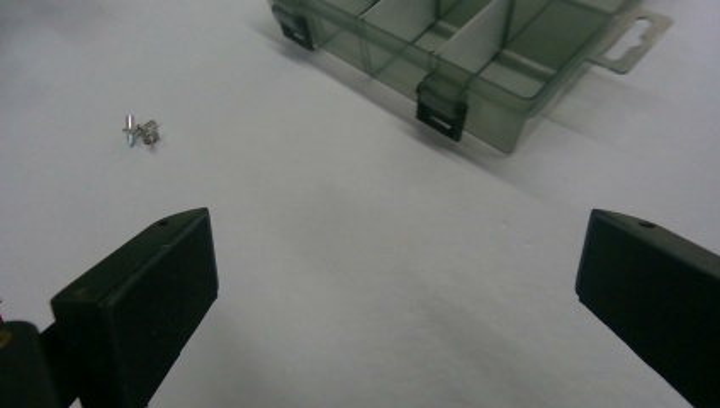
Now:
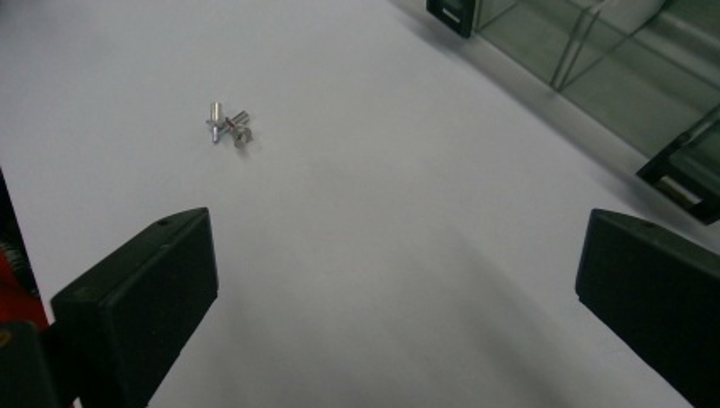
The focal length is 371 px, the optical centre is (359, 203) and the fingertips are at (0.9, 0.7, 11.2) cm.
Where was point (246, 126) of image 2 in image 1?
[154, 130]
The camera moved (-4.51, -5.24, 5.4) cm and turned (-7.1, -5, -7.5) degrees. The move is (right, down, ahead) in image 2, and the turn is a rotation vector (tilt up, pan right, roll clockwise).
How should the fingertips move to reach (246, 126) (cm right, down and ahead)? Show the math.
Match in image 1: (154, 130)
Lens distortion: small
With the camera's turn undone = (154, 130) rotated by (7.1, 5, 7.5) degrees = (202, 61)
Disparity in y = 61 - 126 = -65 px
Pixels from centre = 61 - 203 = -142 px
Depth = (focal length · move down - pixels from centre · move ahead) / disparity = (371 · (-5.24) - (-142) · 5.4) / (-65) = (-1944.04 - (-766.8)) / (-65) = -1177.24 / (-65) = 18.1 cm
Right of the camera = (x - centre x) · depth / focal length = (246 - 359) · 18.1 / 371 = -5.5 cm
Down from the camera = (y - centre y) · depth / focal length = (126 - 203) · 18.1 / 371 = -3.8 cm
Offset = (right, down, depth) - fingertips = (-5.5, -3.8, 18.1) - (0.9, 0.7, 11.2) = (-6.4, -4.5, 6.9) cm
Between the fingers? no
